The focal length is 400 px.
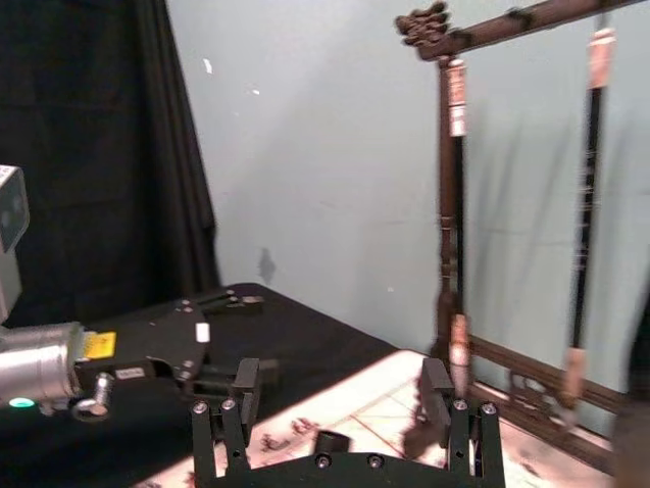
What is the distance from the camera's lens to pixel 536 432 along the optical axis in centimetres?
29.5

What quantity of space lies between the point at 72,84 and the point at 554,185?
0.857 meters

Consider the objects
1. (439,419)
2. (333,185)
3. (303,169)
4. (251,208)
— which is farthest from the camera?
(251,208)

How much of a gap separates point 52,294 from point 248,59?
0.598 meters

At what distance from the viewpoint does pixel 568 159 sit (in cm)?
33.8

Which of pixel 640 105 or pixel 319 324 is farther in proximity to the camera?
pixel 319 324

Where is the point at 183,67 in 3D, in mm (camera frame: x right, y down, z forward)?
(-330, -410, 926)

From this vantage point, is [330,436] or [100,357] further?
[330,436]

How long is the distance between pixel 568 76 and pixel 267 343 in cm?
48.6

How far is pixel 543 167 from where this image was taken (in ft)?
1.167

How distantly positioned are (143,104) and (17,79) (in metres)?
0.221

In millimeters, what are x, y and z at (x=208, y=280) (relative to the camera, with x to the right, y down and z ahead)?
(-280, 87, 964)

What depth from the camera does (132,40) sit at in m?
0.842

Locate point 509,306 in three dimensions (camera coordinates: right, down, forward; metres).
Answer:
(0.188, 0.064, 0.409)

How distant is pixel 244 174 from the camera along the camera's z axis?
808mm

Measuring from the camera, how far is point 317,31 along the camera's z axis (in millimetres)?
552

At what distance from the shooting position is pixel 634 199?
0.307 meters

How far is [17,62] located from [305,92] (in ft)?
1.793

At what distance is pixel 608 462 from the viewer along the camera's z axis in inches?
9.23

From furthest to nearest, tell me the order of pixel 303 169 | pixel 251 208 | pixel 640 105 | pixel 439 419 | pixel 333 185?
pixel 251 208
pixel 303 169
pixel 333 185
pixel 640 105
pixel 439 419

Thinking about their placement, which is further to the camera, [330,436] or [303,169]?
[303,169]

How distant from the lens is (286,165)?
685mm

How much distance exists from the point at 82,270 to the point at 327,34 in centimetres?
67.3
